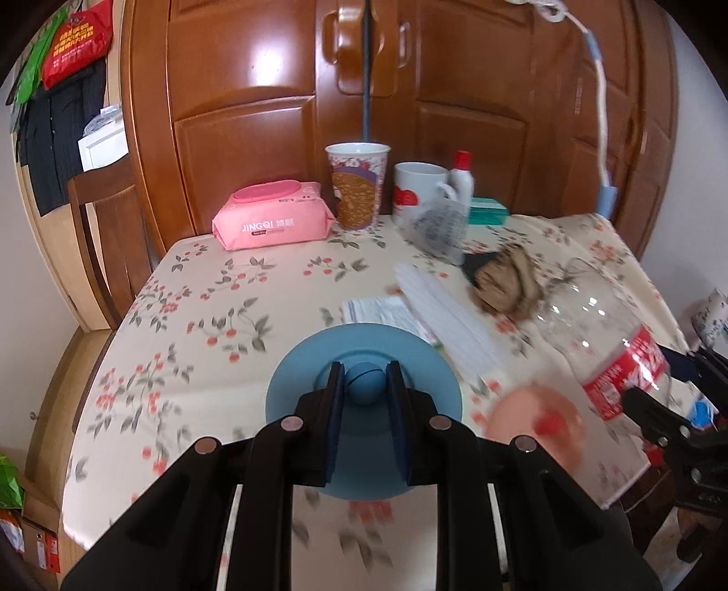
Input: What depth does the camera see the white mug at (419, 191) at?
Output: 372 millimeters
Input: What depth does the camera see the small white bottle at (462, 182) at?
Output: 386 millimeters
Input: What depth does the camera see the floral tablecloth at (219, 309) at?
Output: 285 millimeters
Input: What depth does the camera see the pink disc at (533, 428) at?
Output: 164 millimeters
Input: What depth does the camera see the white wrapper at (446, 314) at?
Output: 232 millimeters
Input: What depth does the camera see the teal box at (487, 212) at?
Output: 436 millimeters
